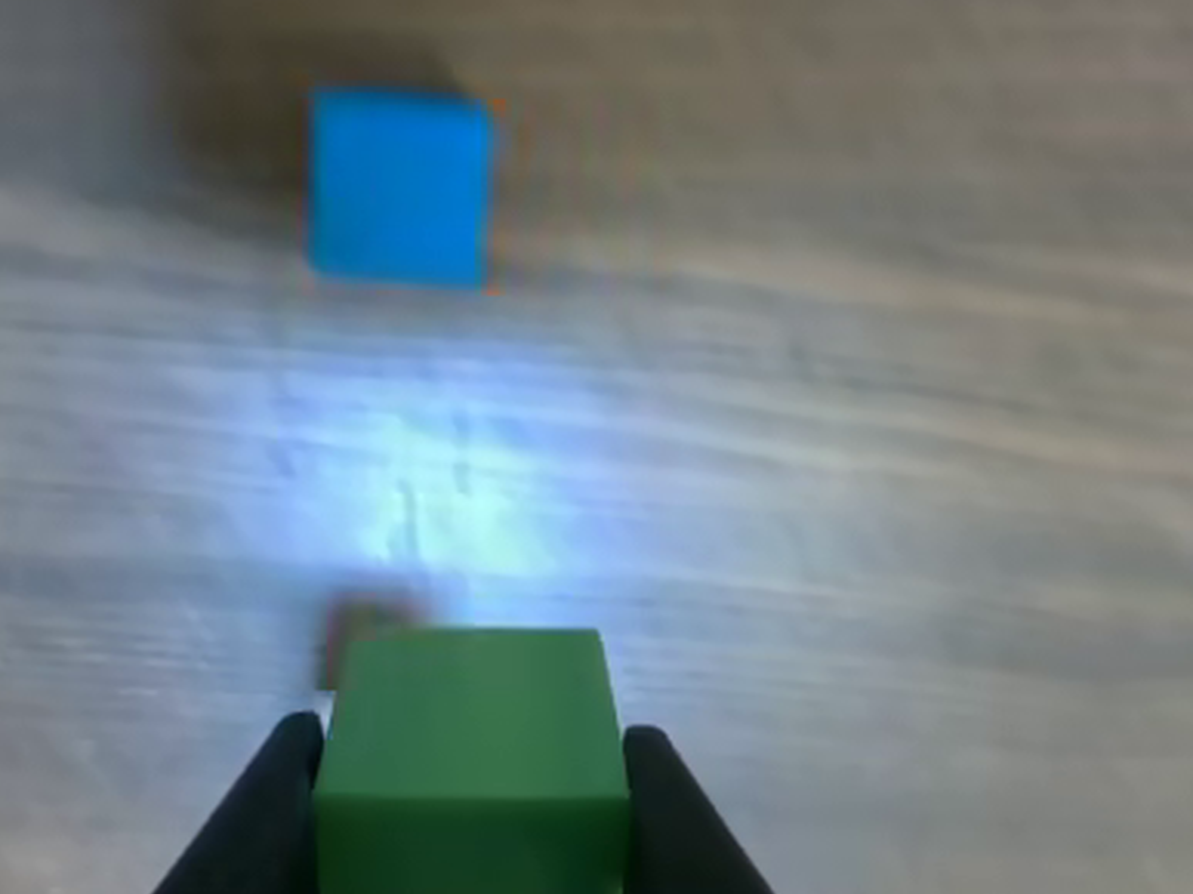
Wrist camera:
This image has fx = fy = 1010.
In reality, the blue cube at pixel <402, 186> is 2.8 cm wide.
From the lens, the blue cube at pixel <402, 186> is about 15.3 cm away.
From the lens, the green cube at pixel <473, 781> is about 7.9 cm away.
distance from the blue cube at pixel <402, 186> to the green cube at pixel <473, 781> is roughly 10.0 cm
